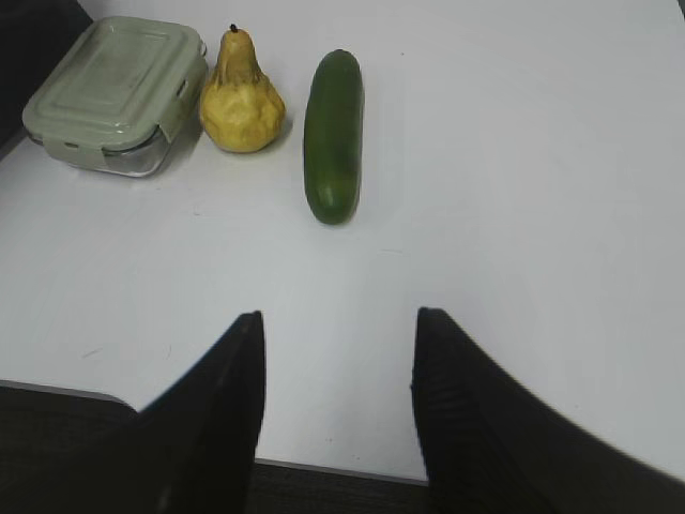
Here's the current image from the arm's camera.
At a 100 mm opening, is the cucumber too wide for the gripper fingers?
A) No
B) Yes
A
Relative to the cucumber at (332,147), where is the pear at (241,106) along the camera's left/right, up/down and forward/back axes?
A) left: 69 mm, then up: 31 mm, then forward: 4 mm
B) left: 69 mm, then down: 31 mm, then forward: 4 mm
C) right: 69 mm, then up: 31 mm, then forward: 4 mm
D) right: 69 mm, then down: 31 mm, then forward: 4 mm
A
